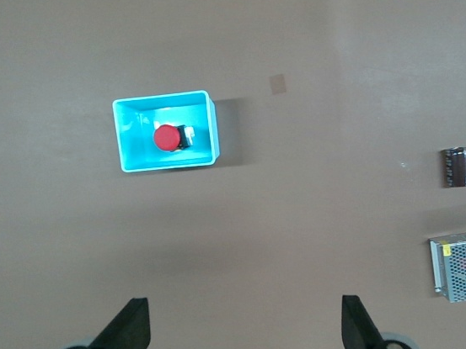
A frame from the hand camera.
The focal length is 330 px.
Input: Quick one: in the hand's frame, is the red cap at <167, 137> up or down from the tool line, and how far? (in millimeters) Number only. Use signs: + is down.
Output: -98
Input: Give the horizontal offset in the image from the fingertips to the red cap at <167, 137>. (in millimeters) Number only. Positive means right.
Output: -136
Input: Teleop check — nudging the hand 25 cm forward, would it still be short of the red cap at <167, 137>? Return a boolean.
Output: True
